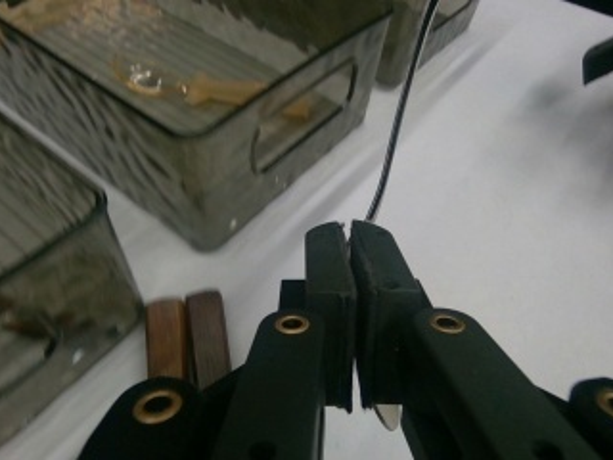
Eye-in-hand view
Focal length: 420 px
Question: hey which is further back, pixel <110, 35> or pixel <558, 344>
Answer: pixel <110, 35>

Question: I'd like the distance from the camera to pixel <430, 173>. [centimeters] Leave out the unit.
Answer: 26.3

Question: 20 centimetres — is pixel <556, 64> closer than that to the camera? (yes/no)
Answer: No.

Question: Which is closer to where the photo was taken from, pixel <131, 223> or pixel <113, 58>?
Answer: pixel <131, 223>

